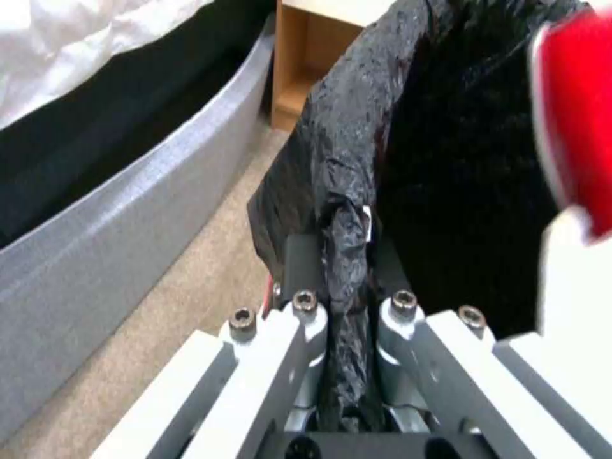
please estimate depth for point (73, 358) -> 45.7 centimetres.
In this picture, how far from the camera is point (97, 101)? -> 37.3 centimetres.
Let me check the distance from point (73, 358) to point (125, 125). -> 26.9 centimetres.
Depth estimate for point (186, 281), please. -> 60.5 centimetres.
